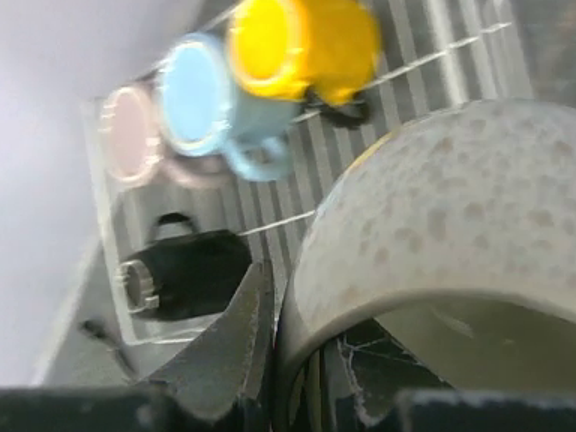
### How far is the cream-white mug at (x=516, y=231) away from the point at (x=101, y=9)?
24.8 inches

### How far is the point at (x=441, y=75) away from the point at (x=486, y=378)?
14.4 inches

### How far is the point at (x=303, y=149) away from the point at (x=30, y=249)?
18.1 inches

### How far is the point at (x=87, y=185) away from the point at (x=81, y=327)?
9.2 inches

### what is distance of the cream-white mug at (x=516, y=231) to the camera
3.6 inches

